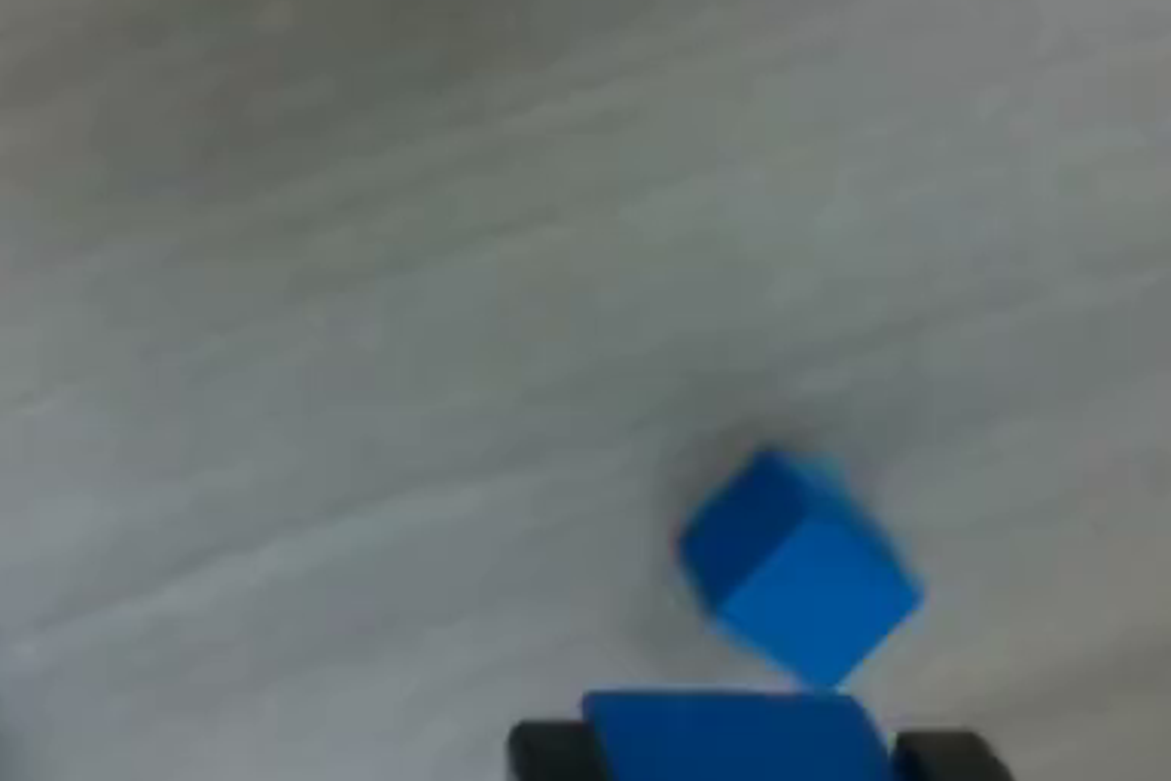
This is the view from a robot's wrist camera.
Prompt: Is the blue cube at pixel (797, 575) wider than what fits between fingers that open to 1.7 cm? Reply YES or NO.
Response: YES

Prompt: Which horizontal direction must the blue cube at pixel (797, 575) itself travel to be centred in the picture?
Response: Left

